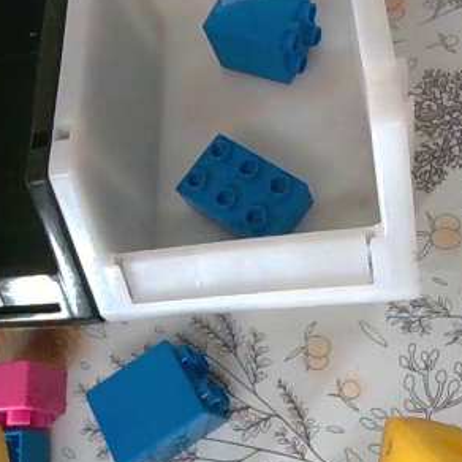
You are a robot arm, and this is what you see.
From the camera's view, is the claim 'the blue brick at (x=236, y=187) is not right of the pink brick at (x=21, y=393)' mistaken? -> Yes
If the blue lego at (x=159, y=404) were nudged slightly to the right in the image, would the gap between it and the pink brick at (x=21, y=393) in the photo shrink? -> No
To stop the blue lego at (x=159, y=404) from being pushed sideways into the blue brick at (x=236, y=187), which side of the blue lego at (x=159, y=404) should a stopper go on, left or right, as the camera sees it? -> Right
